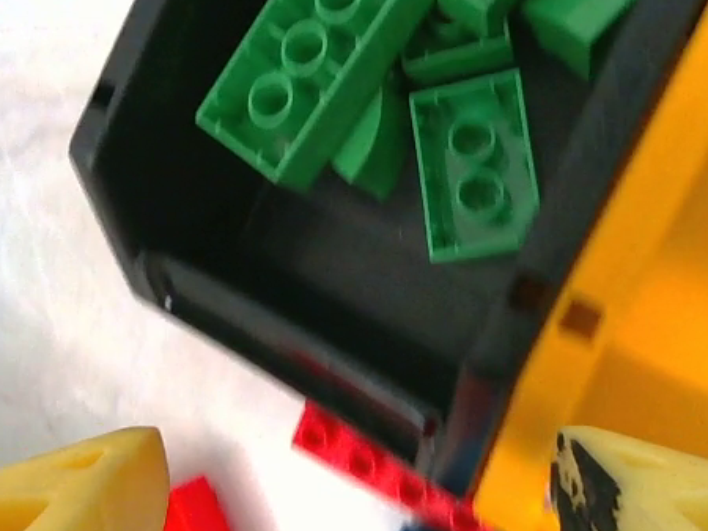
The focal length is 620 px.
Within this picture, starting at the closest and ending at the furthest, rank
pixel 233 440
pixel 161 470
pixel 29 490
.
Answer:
pixel 29 490
pixel 161 470
pixel 233 440

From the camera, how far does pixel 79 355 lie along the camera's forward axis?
246mm

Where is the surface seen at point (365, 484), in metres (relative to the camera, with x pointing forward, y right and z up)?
(0.183, 0.003, -0.063)

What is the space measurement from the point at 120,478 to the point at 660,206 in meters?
0.093

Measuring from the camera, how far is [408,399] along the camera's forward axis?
153 mm

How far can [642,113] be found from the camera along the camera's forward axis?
0.347 feet

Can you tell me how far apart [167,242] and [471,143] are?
9.4 cm

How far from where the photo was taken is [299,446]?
0.190 m

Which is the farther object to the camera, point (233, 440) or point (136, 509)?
point (233, 440)

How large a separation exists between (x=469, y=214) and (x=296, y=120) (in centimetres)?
5.3

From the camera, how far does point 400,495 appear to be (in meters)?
0.176

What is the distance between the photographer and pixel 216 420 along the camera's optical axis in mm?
223

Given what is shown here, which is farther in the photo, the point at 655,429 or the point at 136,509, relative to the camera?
the point at 655,429

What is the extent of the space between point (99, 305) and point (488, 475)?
0.170 meters

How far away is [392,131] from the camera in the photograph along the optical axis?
0.603ft

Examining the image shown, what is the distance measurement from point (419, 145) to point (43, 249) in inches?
6.79

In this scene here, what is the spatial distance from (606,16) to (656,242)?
0.075m

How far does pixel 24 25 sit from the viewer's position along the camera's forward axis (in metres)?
0.269

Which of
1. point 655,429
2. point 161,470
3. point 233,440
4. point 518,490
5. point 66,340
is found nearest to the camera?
point 161,470

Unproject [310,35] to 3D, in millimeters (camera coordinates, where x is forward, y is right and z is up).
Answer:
(158, -11, 60)

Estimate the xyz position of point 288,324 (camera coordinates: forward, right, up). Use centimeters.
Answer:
(16.6, -1.7, -1.6)

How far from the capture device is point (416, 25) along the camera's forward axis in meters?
0.164
